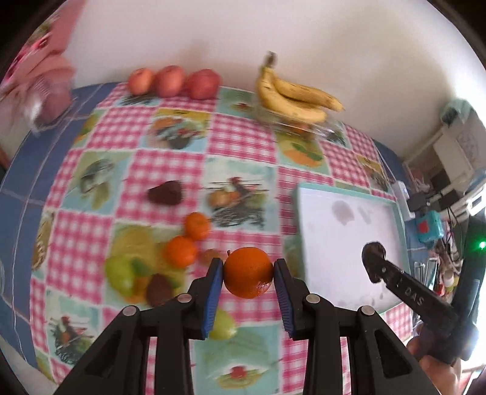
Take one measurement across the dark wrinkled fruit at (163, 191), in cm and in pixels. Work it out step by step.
True size ≈ 3.2 cm
Edge pixels: (163, 182), (165, 206)
Size in the image = sqrt((165 - 163)^2 + (206 - 182)^2) = 24 px
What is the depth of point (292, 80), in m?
0.380
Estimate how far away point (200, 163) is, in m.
0.286
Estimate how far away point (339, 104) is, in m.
0.332
